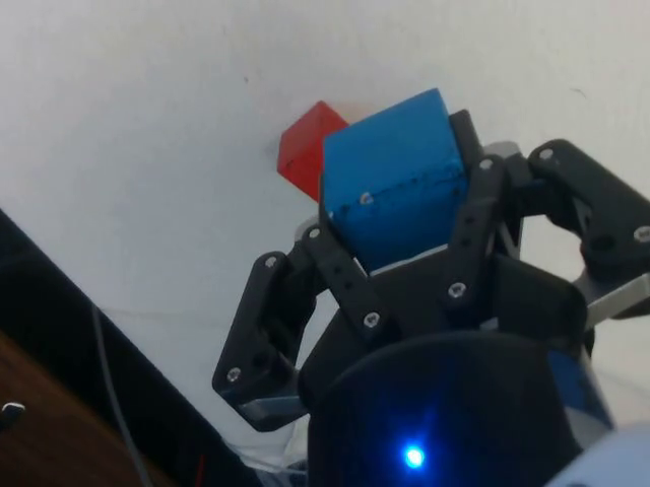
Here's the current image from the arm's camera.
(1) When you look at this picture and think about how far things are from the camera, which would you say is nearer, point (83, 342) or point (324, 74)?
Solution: Point (324, 74)
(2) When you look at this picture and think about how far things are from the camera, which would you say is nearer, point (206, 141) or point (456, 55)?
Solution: Point (456, 55)
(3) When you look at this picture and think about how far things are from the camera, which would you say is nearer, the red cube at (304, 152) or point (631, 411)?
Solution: The red cube at (304, 152)
